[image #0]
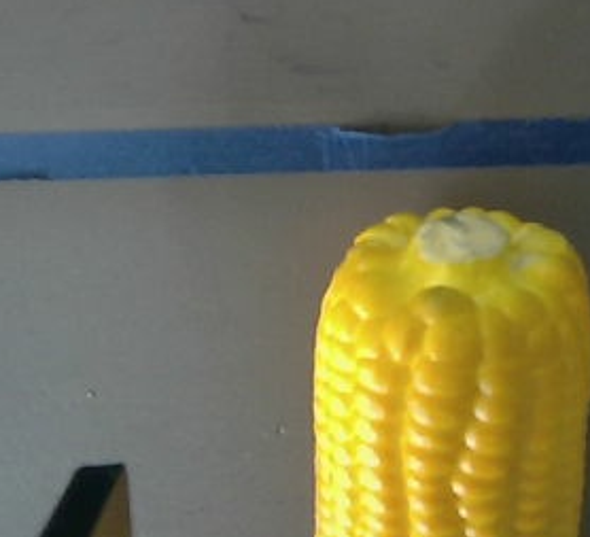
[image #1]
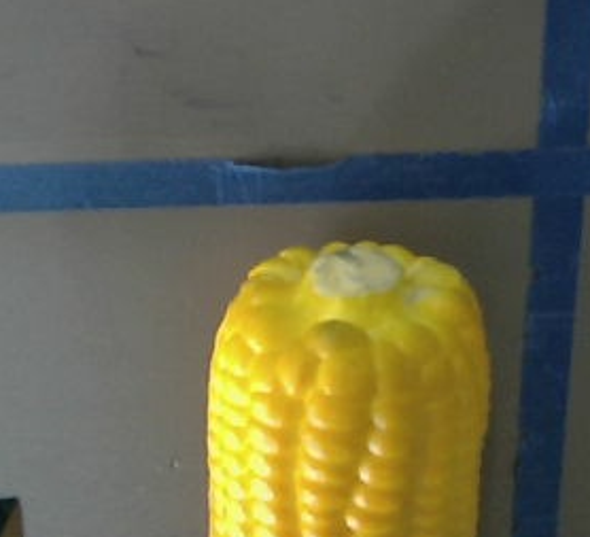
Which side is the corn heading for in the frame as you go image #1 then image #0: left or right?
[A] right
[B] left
[A]
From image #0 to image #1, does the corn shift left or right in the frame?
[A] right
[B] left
[B]
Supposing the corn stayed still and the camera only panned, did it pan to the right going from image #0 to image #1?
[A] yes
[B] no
[A]
